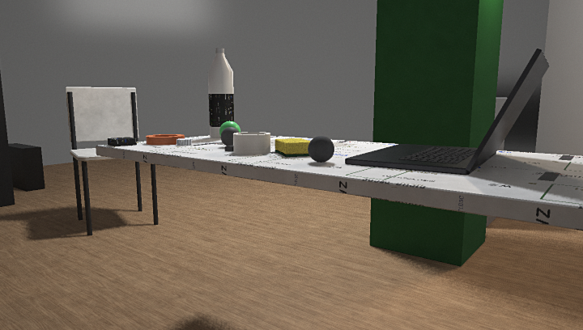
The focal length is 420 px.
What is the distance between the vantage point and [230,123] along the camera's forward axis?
1.302 meters

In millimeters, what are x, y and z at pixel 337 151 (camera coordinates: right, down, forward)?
(118, -34, 1080)

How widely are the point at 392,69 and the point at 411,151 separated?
1145 millimetres

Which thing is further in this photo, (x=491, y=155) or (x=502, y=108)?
(x=491, y=155)

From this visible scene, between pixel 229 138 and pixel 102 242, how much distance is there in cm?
147.8

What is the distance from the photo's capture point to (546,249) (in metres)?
2.168

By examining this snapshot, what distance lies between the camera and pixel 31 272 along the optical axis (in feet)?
6.094

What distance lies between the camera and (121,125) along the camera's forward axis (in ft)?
9.046

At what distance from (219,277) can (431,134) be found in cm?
116.2

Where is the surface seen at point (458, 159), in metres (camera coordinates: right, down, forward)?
(0.333, -0.010, 0.839)

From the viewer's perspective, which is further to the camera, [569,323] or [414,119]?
[414,119]

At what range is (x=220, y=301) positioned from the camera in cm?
159.5

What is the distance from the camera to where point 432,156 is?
0.888 meters

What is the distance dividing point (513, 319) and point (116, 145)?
1.446 m

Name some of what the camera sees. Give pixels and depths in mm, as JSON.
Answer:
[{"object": "sponge", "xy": [291, 147], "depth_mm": 976}, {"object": "box", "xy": [121, 141], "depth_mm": 1216}, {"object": "laptop", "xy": [456, 155], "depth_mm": 900}, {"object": "bottle", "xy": [220, 93], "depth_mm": 1439}]

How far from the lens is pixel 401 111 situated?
202.0 cm

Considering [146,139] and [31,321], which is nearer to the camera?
[146,139]

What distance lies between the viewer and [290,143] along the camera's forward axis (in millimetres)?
974
